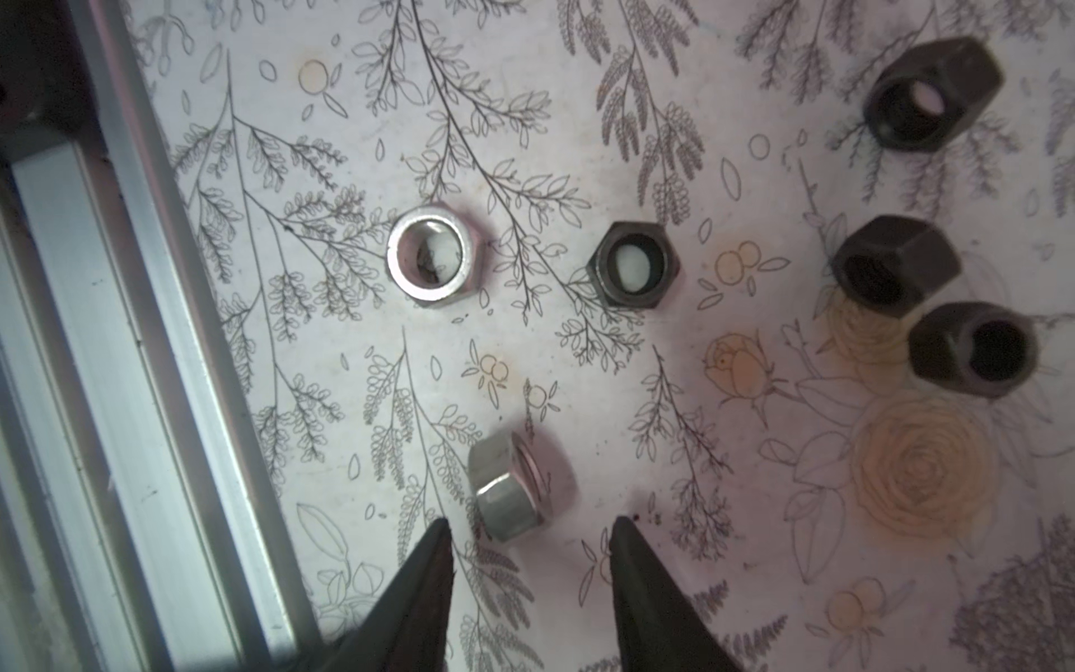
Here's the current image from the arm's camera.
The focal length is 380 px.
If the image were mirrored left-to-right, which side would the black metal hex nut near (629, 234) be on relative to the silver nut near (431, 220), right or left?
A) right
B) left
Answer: B)
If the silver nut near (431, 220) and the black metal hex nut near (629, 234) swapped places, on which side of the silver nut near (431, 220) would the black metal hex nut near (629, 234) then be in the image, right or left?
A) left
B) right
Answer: A)
